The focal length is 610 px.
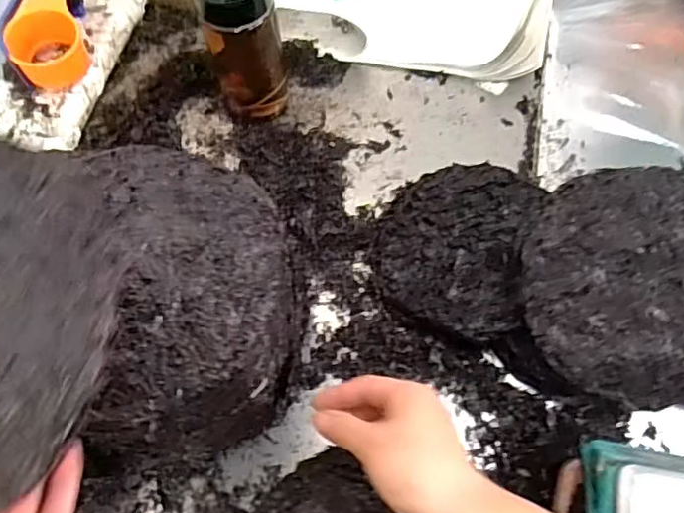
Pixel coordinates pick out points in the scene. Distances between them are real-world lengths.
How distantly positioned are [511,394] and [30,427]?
42.9 cm

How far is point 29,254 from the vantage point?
0.959ft

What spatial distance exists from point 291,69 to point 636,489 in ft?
1.915

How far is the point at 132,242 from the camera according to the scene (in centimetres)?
43.4

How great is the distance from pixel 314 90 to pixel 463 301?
12.80 inches

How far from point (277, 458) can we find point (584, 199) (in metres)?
0.367

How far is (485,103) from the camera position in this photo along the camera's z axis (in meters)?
0.725

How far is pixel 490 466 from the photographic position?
0.551 meters

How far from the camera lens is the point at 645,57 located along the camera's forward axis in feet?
2.489

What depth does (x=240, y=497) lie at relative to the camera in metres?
0.550

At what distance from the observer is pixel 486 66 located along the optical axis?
2.377 ft

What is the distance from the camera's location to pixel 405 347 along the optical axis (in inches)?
23.52

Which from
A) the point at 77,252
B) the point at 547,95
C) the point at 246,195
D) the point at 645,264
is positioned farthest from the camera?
the point at 547,95

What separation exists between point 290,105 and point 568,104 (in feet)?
1.073

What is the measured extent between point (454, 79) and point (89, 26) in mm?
447

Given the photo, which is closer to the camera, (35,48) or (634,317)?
(634,317)

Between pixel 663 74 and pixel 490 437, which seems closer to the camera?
pixel 490 437

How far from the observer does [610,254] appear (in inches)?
20.78

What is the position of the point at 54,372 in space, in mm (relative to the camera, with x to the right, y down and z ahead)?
(-127, 51, 274)

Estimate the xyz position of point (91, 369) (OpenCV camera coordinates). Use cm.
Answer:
(-11.0, 5.0, 27.1)

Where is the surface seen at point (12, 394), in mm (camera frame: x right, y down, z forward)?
(-146, 61, 276)

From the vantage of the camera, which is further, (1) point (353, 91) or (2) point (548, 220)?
(1) point (353, 91)

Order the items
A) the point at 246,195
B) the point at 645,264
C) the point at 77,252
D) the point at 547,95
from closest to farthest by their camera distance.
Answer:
the point at 77,252
the point at 246,195
the point at 645,264
the point at 547,95
